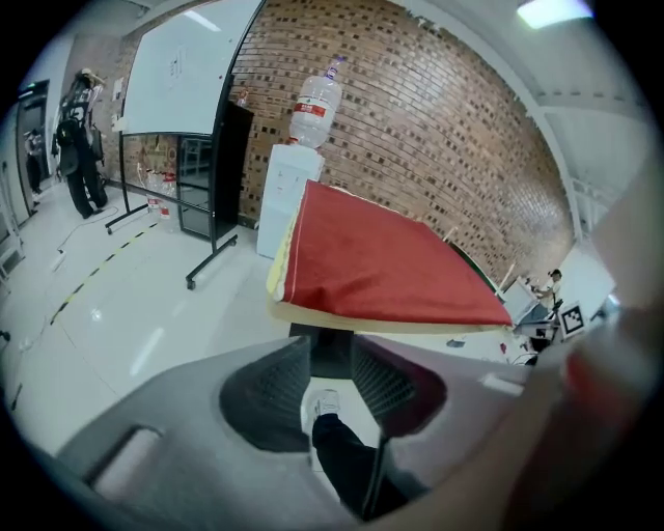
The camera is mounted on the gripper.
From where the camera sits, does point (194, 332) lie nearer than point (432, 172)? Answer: yes
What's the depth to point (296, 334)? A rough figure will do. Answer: roughly 80 cm
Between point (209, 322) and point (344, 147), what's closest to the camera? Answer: point (209, 322)
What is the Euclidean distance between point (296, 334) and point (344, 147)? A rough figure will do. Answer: roughly 134 cm
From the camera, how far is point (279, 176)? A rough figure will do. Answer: roughly 86 cm
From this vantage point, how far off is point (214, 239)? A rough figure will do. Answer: roughly 88 cm
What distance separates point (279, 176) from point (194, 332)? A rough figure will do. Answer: roughly 100 cm
